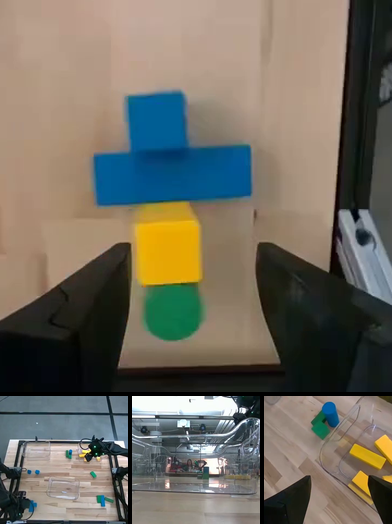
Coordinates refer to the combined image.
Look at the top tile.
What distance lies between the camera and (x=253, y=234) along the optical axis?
0.754 feet

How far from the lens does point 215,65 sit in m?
0.209

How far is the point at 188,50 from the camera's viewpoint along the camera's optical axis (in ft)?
0.674

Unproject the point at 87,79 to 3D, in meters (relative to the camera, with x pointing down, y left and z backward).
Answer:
(-0.068, 0.063, -0.201)

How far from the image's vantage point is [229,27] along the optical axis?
20.6 cm

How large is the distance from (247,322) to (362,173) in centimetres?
12.1

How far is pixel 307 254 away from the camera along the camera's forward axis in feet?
0.775

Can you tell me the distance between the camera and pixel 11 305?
21.7cm

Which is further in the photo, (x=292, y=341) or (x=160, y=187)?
(x=160, y=187)

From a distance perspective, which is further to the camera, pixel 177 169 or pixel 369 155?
pixel 369 155

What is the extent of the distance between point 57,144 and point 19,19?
0.073 metres

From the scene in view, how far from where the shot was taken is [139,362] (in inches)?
9.29

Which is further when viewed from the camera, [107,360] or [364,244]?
[364,244]

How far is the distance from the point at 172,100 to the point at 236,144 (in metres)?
0.056

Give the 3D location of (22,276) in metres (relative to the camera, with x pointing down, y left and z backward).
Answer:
(0.052, 0.111, -0.215)

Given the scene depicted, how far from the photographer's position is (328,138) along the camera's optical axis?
0.225 metres

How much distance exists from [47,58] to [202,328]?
19.4cm
